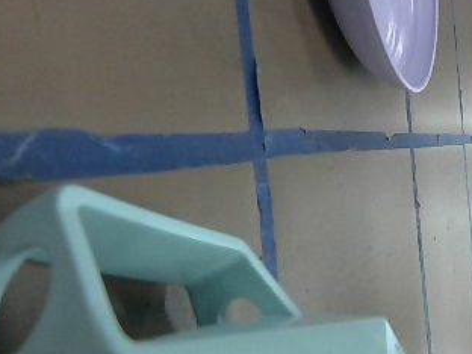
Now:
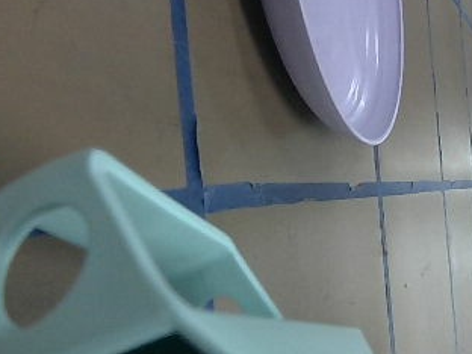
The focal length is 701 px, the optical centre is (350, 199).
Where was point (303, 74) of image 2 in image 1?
[353, 17]
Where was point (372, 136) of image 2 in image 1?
[414, 84]
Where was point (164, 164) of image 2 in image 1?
[229, 105]
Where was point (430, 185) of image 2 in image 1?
[452, 138]
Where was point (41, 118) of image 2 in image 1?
[121, 52]
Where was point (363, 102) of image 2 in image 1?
[400, 48]
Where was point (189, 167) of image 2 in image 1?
[251, 110]
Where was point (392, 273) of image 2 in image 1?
[423, 225]
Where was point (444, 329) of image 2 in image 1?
[466, 282]
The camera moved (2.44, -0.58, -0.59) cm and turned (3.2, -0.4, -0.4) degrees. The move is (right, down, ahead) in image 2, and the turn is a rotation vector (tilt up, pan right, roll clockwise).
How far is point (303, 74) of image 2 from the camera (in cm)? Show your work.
Same point in image 1: (353, 17)
Lens distortion: small
Corrected for the turn = (353, 17) rotated by (-3.2, 0.4, 0.4) degrees = (359, 58)
Parallax in x = 359 - 303 = 56 px
Pixels from centre = 359 - 350 = 9 px
Depth = (focal length * move right - pixels from centre * move ahead) / parallax = (701 * 2.44 - 9 * (-0.59)) / 56 = (1710.44 - (-5.31)) / 56 = 1715.75 / 56 = 30.6 cm
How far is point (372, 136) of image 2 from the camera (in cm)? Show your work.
Same point in image 1: (414, 84)
Lens distortion: small
Corrected for the turn = (414, 84) rotated by (-3.2, 0.4, 0.4) degrees = (419, 124)
Parallax in x = 419 - 372 = 47 px
Pixels from centre = 419 - 350 = 69 px
Depth = (focal length * move right - pixels from centre * move ahead) / parallax = (701 * 2.44 - 69 * (-0.59)) / 47 = (1710.44 - (-40.71)) / 47 = 1751.15 / 47 = 37.3 cm
